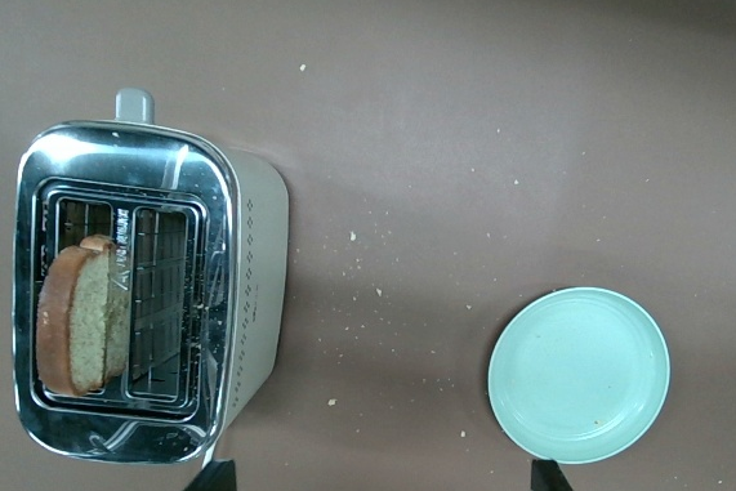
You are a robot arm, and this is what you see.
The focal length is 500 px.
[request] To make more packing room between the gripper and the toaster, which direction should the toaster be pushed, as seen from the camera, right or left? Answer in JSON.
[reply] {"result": "left"}
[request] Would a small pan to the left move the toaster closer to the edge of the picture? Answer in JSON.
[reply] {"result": "no"}
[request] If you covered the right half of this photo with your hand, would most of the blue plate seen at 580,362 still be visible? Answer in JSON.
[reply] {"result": "no"}
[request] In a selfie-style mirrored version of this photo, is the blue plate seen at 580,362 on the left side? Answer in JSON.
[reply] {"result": "yes"}
